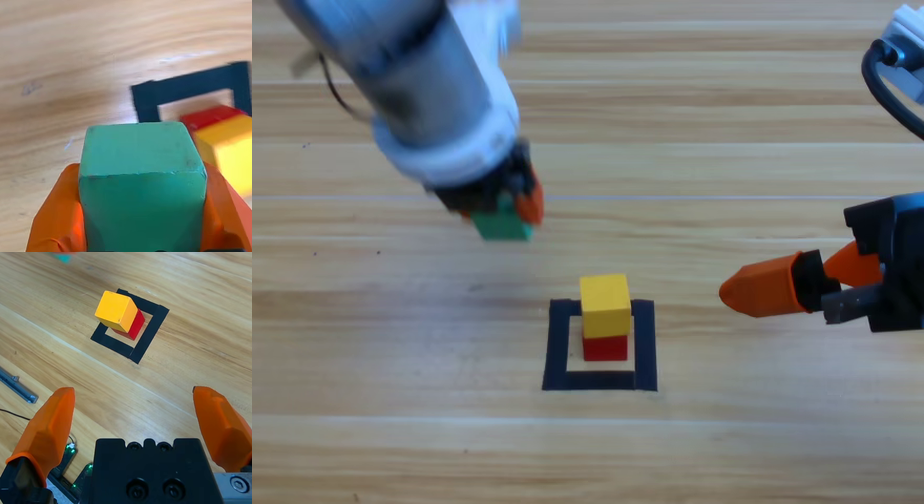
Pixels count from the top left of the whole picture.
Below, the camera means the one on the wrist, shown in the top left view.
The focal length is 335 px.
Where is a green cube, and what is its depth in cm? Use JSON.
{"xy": [142, 191], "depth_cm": 10.7}
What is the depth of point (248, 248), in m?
0.088
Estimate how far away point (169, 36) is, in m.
0.263
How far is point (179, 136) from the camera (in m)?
0.120
